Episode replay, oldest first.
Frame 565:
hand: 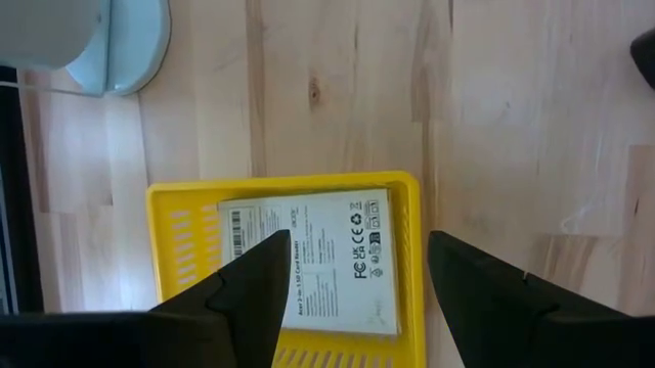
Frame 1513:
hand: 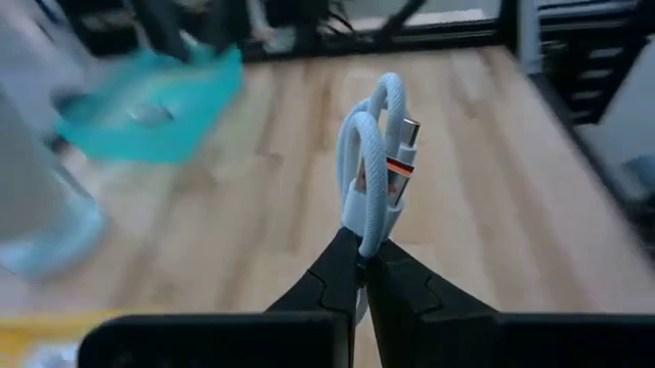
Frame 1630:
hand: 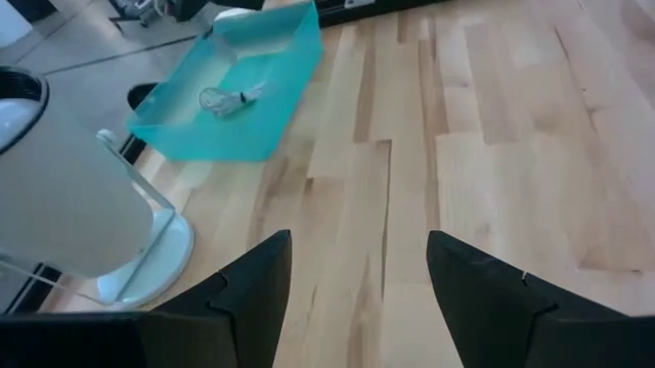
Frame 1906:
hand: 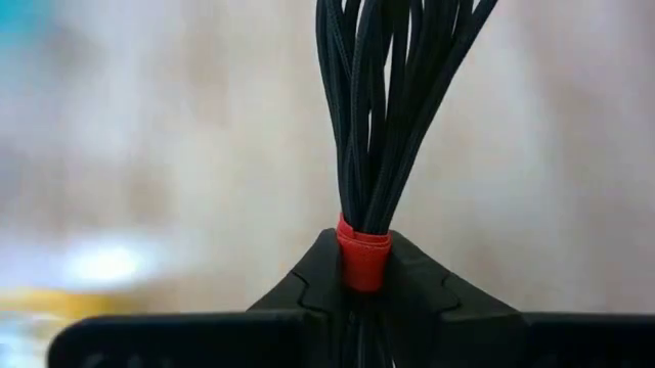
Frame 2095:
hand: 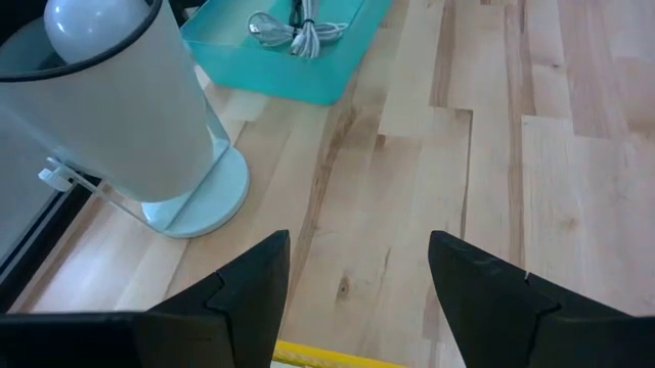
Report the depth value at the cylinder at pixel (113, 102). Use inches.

6.5 inches

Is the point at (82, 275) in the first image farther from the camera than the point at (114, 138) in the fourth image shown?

yes

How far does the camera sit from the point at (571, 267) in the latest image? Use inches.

9.4 inches

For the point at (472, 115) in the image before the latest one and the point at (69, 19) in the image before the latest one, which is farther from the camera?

the point at (69, 19) in the image before the latest one

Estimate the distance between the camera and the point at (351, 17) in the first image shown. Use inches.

8.0 inches

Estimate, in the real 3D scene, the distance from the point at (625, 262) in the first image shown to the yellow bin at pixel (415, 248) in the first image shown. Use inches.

4.7 inches

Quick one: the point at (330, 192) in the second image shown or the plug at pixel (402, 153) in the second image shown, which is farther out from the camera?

the point at (330, 192) in the second image shown

